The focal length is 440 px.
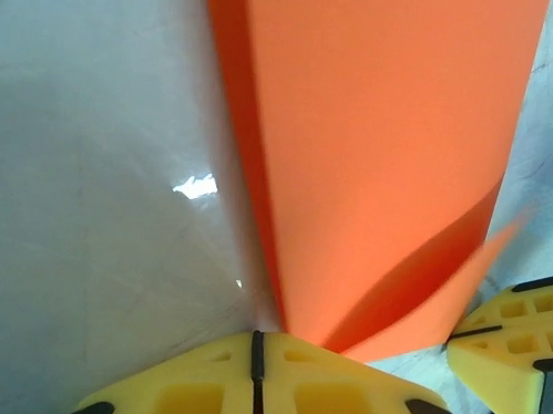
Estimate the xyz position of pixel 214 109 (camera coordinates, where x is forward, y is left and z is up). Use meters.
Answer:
(0.063, 0.009, 0.014)

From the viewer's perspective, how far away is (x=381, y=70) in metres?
0.08

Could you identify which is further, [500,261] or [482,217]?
[500,261]

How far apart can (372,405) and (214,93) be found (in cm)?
5.0

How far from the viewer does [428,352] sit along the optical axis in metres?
0.18

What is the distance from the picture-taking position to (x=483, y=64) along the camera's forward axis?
0.349ft

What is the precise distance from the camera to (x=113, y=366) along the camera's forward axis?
0.234ft

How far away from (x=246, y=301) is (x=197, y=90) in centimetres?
4.5

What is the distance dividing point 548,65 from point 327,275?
0.10m

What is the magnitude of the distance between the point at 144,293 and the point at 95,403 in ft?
0.06

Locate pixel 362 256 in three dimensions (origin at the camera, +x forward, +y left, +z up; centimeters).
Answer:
(10.7, -2.1, -1.2)

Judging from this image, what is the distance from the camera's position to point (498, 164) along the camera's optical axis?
13.9cm

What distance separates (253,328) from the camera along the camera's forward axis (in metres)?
0.09

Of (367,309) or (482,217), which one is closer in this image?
(367,309)

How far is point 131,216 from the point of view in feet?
0.20

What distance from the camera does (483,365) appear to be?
0.17 meters

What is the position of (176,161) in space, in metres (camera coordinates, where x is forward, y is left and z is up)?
(0.062, 0.014, 0.007)

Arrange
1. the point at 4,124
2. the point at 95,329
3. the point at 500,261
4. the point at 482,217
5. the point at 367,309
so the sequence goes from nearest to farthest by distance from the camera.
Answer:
the point at 4,124, the point at 95,329, the point at 367,309, the point at 482,217, the point at 500,261

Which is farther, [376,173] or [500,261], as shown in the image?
[500,261]

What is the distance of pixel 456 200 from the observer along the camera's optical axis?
129 mm

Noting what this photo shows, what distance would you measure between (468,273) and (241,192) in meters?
0.13

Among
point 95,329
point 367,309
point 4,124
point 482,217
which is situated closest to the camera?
point 4,124
